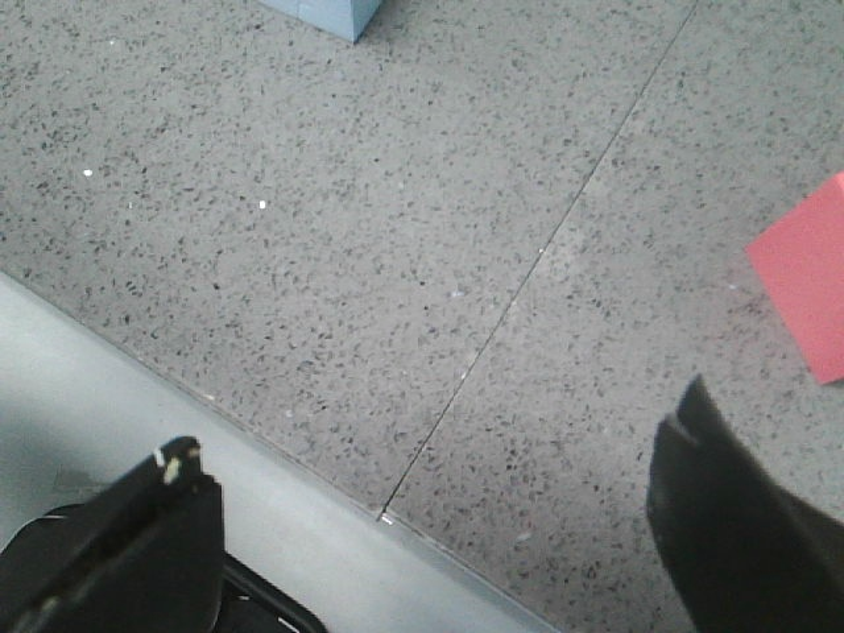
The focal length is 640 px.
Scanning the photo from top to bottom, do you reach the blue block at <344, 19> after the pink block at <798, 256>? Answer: No.
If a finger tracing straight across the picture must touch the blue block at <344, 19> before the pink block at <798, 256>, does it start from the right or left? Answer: Left.
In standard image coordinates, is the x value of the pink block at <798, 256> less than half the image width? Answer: No.
